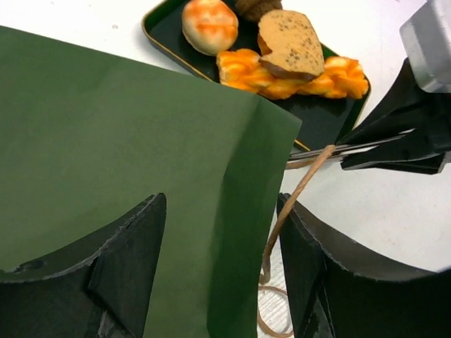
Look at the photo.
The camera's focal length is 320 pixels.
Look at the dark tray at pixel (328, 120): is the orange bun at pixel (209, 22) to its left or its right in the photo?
left
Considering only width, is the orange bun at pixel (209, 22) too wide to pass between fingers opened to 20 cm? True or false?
false
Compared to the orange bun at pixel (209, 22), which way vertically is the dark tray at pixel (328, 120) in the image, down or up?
down
